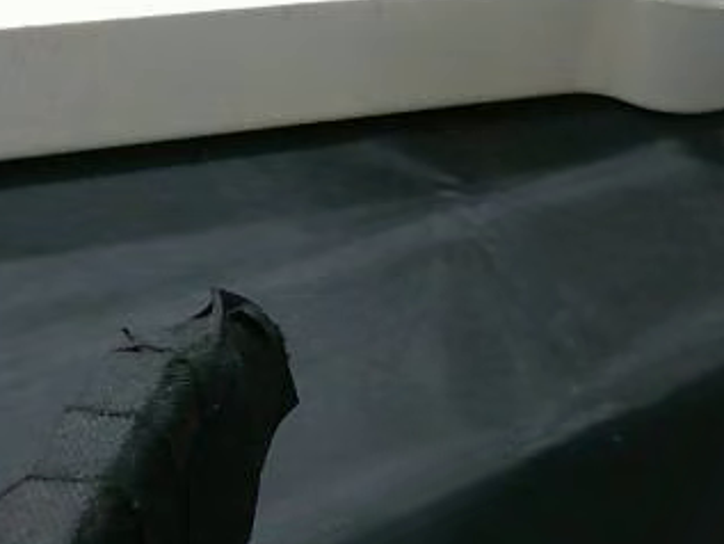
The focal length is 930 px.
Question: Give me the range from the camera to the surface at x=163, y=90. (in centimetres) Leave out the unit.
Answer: 25.4

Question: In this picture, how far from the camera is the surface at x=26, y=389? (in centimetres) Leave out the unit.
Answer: 20.0

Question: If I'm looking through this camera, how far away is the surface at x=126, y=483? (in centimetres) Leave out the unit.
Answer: 7.2

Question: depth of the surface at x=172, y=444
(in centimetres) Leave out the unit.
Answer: 7.9

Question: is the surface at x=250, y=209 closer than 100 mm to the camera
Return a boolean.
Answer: False

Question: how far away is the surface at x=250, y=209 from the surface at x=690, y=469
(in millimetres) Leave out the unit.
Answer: 127

